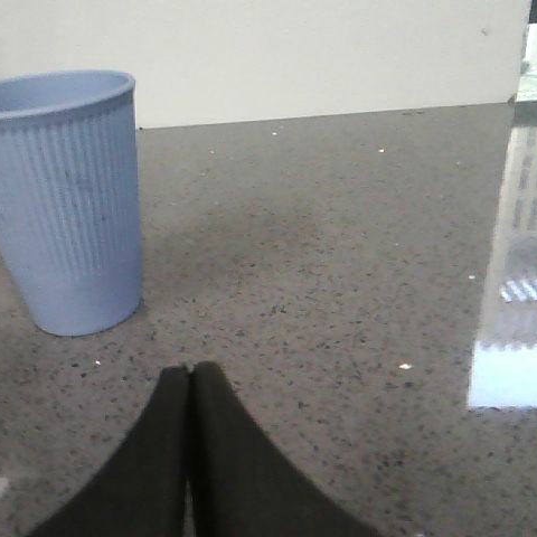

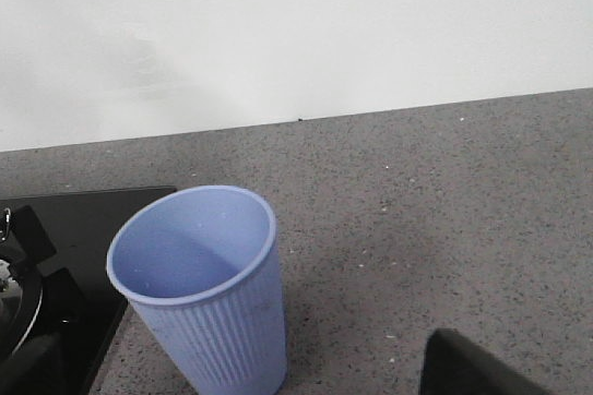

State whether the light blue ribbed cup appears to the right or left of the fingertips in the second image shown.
Left.

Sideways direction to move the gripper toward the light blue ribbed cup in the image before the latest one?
Left.

